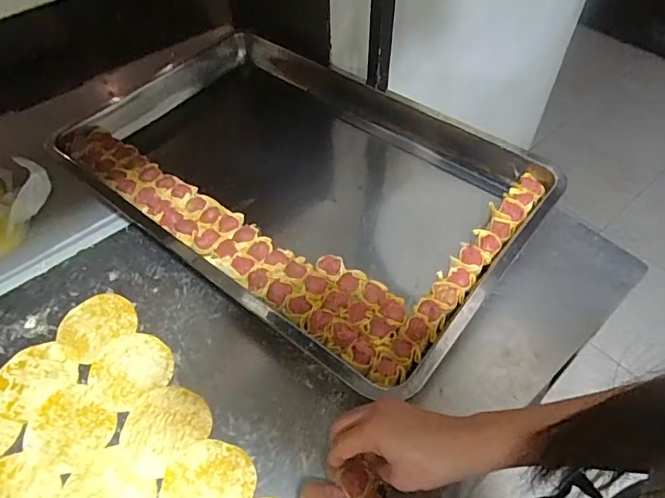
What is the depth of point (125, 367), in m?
0.529
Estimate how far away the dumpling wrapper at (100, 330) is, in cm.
56.0
